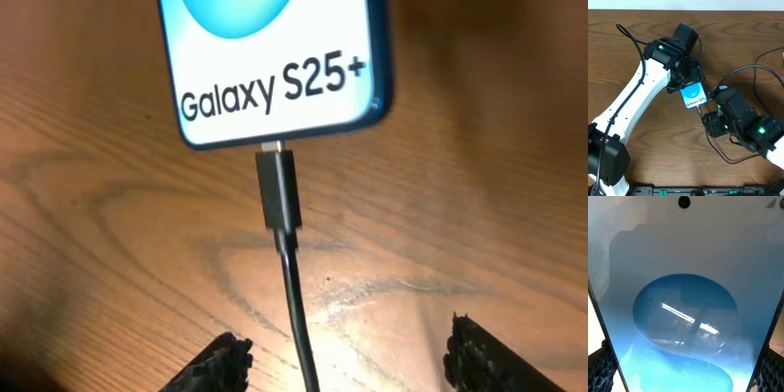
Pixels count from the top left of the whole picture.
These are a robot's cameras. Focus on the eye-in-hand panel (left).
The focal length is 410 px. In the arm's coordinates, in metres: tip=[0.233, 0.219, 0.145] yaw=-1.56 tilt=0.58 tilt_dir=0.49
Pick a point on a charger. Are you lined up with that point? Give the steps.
Charger: at (276, 191)
Spot straight below the gripper: (407, 293)
Offset right in the image ~ -0.019 m
Offset up in the image ~ 0.042 m
Image right, in the arm's axes = (cos(yaw), sin(yaw)) = (cos(-1.56), sin(-1.56)) = (0.011, -1.000)
Image up, in the arm's axes = (-sin(yaw), cos(yaw)) = (1.000, 0.011)
Move = offset right * image right + offset up * image up = -0.019 * (0.011, -1.000) + 0.042 * (1.000, 0.011) = (0.042, 0.019) m
Target = tip + move = (0.233, 0.219) + (0.042, 0.019) = (0.275, 0.238) m
Distance to move = sqrt(0.042**2 + 0.019**2) = 0.046 m
Lined up (within 0.02 m)? 0.046 >= 0.02, so no
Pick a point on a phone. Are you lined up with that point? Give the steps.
Phone: at (275, 67)
Spot straight below the gripper: (407, 293)
Offset right in the image ~ -0.013 m
Offset up in the image ~ 0.071 m
Image right, in the arm's axes = (cos(yaw), sin(yaw)) = (cos(-1.56), sin(-1.56)) = (0.011, -1.000)
Image up, in the arm's axes = (-sin(yaw), cos(yaw)) = (1.000, 0.011)
Move = offset right * image right + offset up * image up = -0.013 * (0.011, -1.000) + 0.071 * (1.000, 0.011) = (0.071, 0.014) m
Target = tip + move = (0.233, 0.219) + (0.071, 0.014) = (0.304, 0.233) m
Distance to move = sqrt(0.071**2 + 0.014**2) = 0.072 m
Lined up (within 0.02 m)? 0.072 >= 0.02, so no
